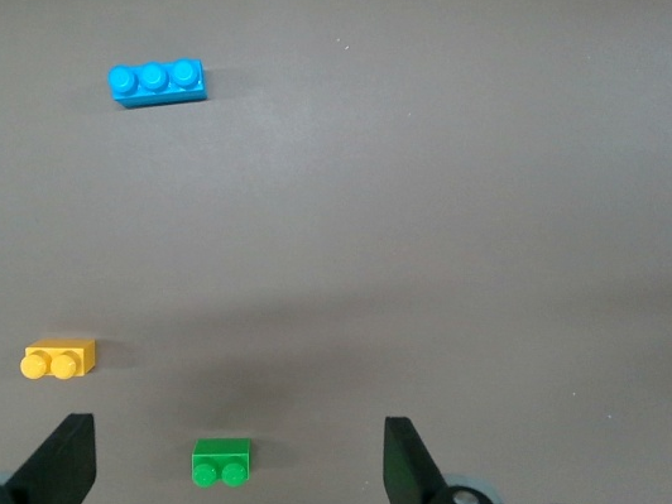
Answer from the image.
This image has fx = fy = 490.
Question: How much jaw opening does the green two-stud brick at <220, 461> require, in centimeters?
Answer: 6.4 centimeters

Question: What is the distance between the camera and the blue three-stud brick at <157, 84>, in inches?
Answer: 19.3 inches

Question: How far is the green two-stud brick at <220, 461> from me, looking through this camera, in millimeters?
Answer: 531 millimeters

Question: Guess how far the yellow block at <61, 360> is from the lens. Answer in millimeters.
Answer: 508 millimeters

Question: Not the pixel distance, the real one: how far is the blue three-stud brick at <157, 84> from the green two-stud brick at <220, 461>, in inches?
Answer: 15.9 inches

